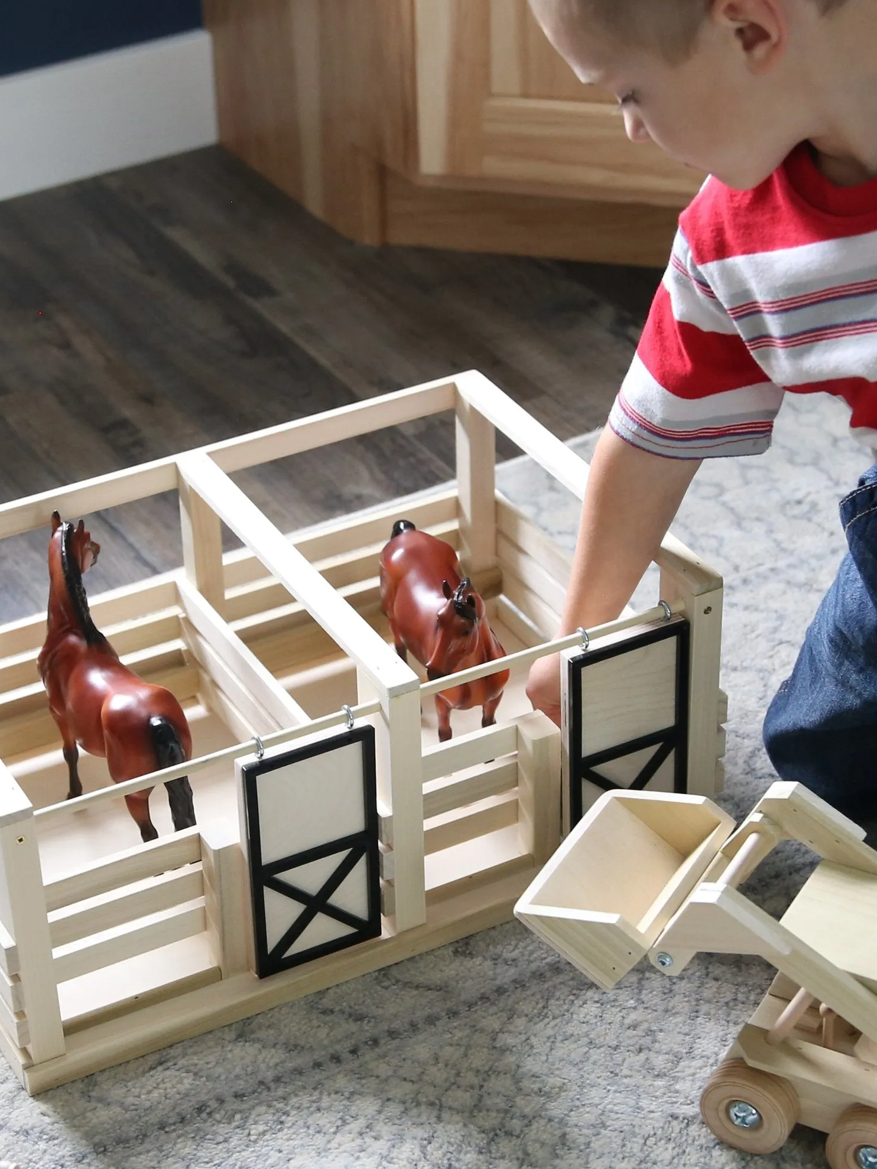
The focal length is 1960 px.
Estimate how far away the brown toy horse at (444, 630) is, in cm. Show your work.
Opposite edges: (398, 518), (487, 727)
Physical span ≈ 14.8 cm
Span in pixels = √((487 - 398)² + (727 - 518)²) = 227 px
Depth = focal length × physical span / span in pixels = 1960 × 14.8 / 227 = 127.8 cm
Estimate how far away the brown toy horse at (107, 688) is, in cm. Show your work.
Opposite edges: (72, 522), (148, 842)
Physical span ≈ 20.5 cm
Span in pixels = √((148 - 72)² + (842 - 522)²) = 329 px
Depth = focal length × physical span / span in pixels = 1960 × 20.5 / 329 = 122.1 cm
